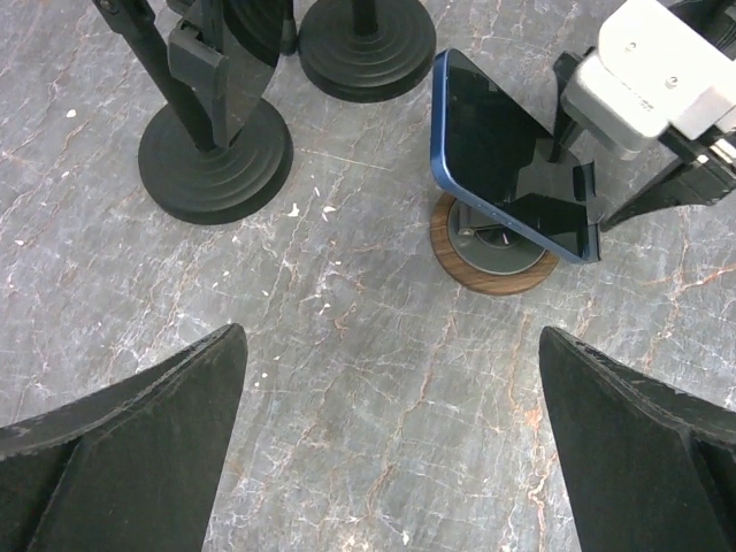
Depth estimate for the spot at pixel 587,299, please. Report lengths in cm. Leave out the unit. 33.0
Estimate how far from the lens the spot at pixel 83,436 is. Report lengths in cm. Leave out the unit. 7.6
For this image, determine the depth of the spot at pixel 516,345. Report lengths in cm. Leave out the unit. 32.3
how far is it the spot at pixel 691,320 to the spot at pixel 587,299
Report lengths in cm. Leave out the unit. 7.1
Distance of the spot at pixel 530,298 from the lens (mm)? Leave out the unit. 333
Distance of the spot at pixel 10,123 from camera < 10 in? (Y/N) N.
